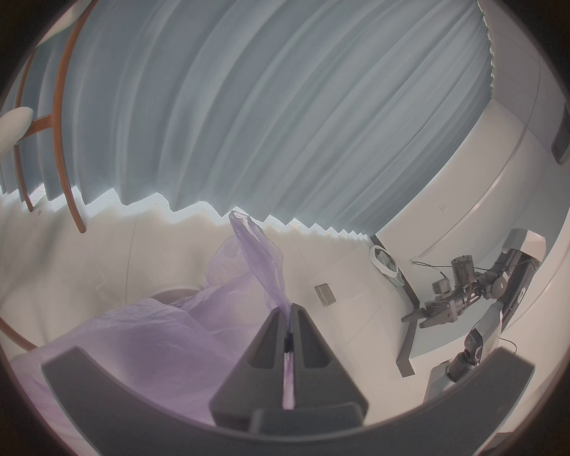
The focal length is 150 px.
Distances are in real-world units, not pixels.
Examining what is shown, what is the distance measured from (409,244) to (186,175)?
217.0 centimetres

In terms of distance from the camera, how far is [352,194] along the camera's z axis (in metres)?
0.999

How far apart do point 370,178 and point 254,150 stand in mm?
804

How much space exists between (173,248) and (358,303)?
3.358 feet

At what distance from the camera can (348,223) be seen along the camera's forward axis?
1.291 m

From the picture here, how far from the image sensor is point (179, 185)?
0.462m

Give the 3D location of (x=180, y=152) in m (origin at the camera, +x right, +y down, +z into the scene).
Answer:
(-0.339, -0.246, 0.409)

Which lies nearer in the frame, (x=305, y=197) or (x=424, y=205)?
(x=305, y=197)

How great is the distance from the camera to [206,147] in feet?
1.483

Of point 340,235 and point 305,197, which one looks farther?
point 340,235

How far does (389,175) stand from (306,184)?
679 mm

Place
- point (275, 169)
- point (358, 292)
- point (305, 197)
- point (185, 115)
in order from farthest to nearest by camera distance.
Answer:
point (358, 292) > point (305, 197) > point (275, 169) > point (185, 115)

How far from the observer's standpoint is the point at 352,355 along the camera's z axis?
0.562 metres

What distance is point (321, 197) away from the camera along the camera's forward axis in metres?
0.935

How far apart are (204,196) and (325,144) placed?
609 mm

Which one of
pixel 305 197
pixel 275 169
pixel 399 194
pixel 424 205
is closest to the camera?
pixel 275 169

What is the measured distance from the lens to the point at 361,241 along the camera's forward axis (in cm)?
161.7

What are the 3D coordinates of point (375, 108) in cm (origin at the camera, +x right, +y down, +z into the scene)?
(40.6, -54.1, 52.2)

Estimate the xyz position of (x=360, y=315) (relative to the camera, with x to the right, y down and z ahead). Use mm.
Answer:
(454, 523, 789)

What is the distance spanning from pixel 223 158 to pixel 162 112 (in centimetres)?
27.6

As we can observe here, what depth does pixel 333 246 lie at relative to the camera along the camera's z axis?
1.162 metres

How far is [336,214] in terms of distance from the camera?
3.646 ft

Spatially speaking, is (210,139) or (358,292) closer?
(210,139)
